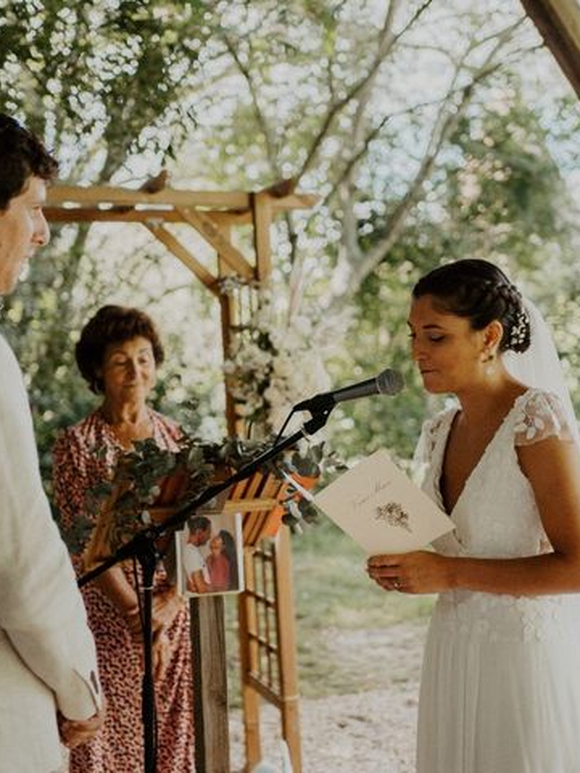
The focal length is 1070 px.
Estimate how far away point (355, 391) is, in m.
1.916
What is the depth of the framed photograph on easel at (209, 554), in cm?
243.4
